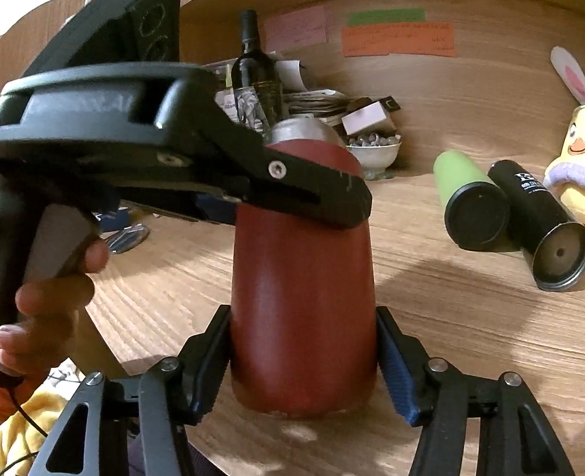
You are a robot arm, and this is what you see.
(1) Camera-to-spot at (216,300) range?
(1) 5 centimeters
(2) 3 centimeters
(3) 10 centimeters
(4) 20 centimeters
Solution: (4) 20 centimeters
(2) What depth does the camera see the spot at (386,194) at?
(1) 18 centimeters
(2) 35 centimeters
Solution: (2) 35 centimeters
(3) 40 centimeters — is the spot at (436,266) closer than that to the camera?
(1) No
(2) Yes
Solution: (2) Yes
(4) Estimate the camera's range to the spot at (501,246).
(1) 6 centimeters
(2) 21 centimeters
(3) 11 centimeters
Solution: (2) 21 centimeters
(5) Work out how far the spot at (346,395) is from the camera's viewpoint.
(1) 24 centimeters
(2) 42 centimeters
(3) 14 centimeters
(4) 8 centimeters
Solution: (4) 8 centimeters
